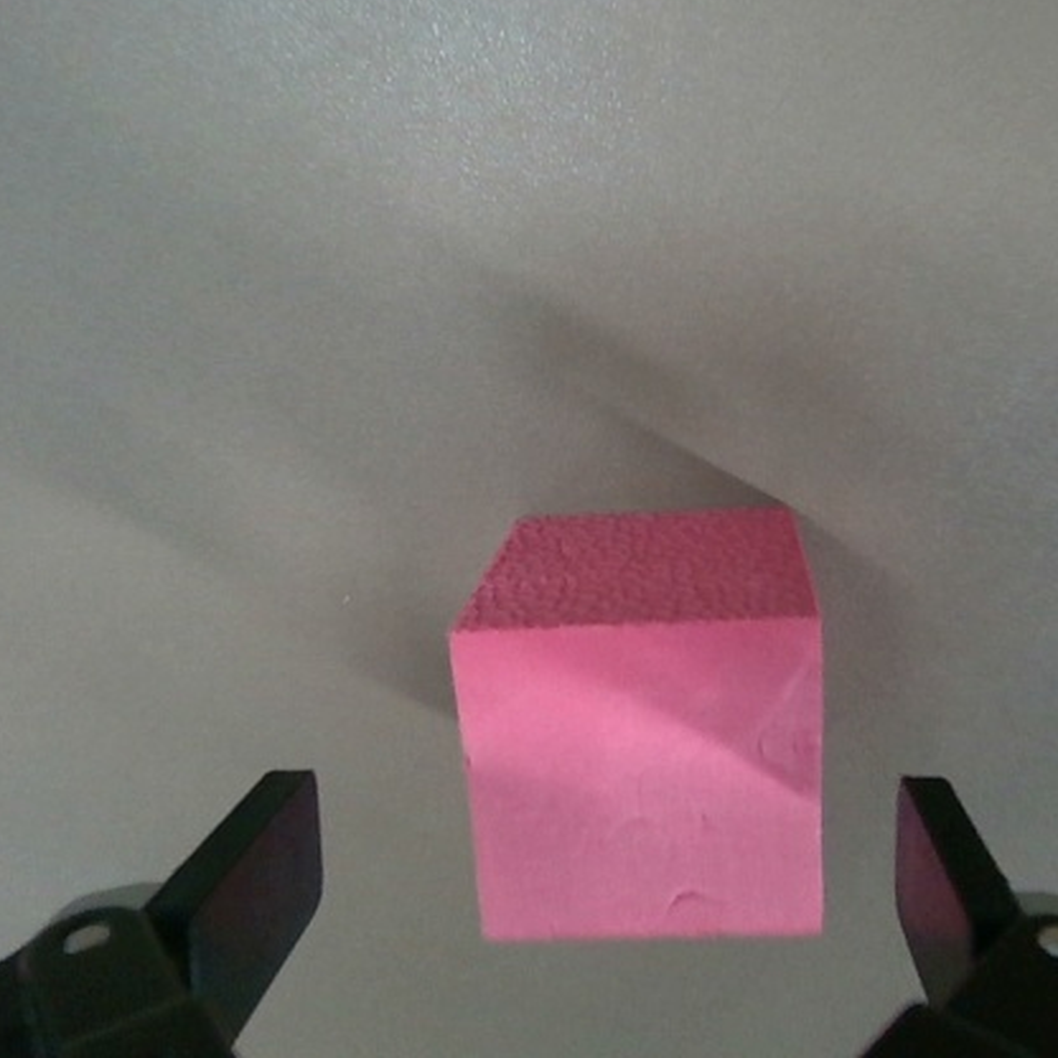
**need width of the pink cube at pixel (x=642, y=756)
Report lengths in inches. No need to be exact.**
2in or so.

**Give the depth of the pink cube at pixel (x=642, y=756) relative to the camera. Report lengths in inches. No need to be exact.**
I'd estimate 6in.

